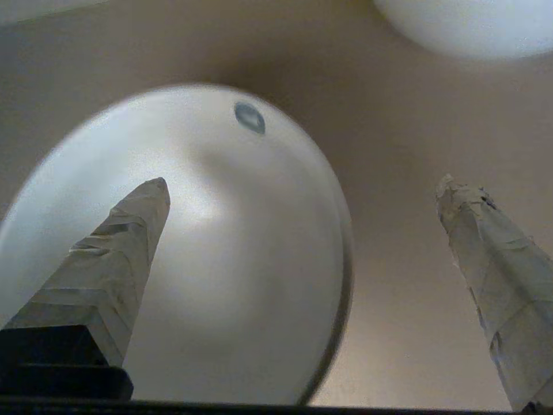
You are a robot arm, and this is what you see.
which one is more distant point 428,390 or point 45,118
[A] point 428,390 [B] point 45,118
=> B
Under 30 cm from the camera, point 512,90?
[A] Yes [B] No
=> A
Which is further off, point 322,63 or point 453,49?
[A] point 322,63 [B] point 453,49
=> A
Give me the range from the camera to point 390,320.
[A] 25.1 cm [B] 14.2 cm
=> B
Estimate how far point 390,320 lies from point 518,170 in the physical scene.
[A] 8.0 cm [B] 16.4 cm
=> A
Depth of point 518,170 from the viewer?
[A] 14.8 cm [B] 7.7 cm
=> A
